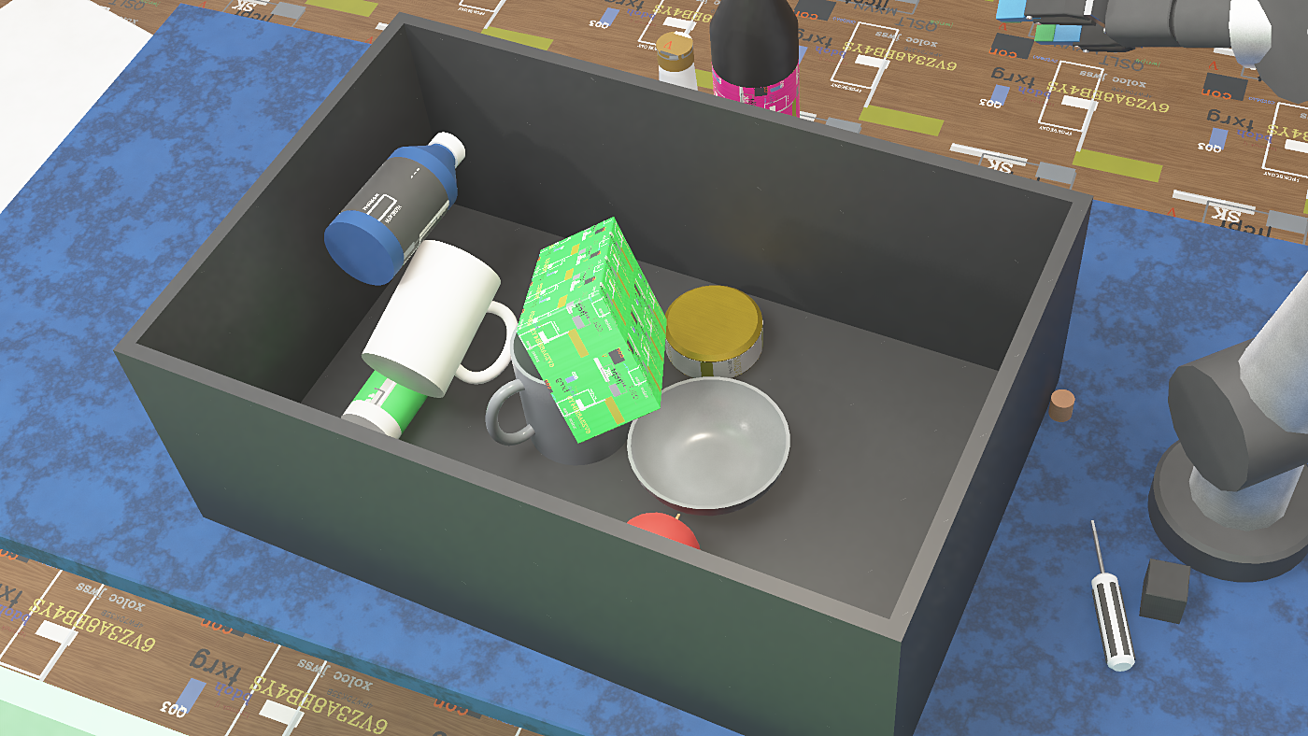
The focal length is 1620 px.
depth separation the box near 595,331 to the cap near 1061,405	0.22 m
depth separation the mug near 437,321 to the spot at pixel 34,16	1.05 m
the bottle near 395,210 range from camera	1.28 m
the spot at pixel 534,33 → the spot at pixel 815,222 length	1.72 m
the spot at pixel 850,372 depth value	1.38 m
